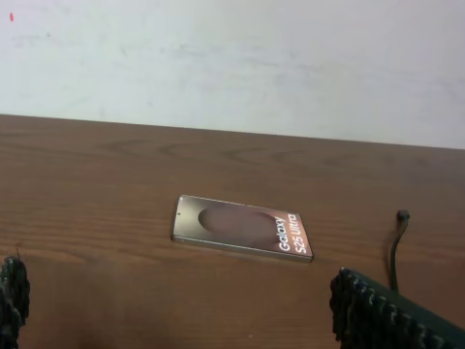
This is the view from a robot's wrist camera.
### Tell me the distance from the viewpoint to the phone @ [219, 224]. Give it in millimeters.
Maybe 371 mm.

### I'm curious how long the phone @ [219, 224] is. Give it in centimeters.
It's about 15.7 cm long.

